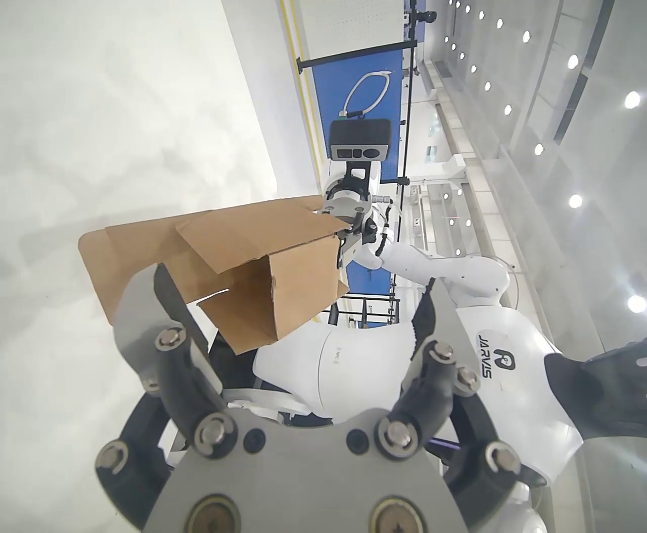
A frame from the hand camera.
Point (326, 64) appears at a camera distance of 245.3 cm.
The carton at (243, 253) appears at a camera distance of 18.3 cm.
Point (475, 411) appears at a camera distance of 6.8 cm.
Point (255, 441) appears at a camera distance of 5.9 cm.
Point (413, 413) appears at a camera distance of 6.2 cm.
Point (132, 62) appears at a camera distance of 28.8 cm.
